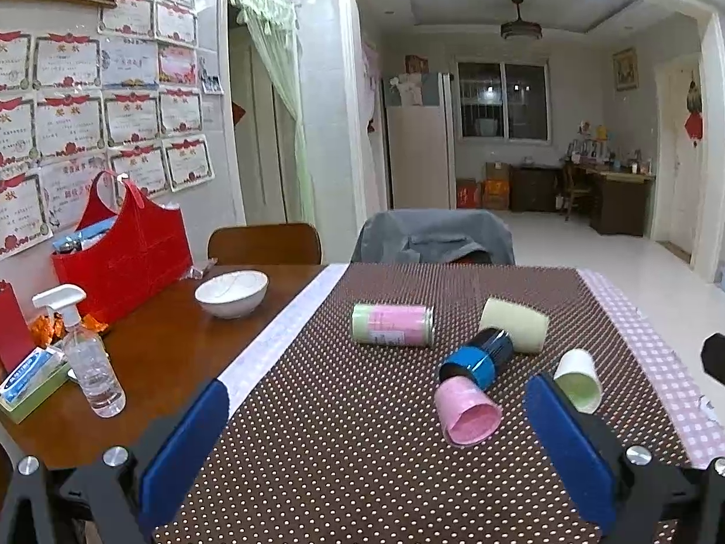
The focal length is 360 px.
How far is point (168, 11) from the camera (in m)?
0.950
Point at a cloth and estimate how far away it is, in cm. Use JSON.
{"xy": [396, 235], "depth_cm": 116.5}
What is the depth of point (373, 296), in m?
0.782
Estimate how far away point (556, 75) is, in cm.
406.9
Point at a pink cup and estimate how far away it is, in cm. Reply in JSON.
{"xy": [468, 415], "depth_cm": 38.7}
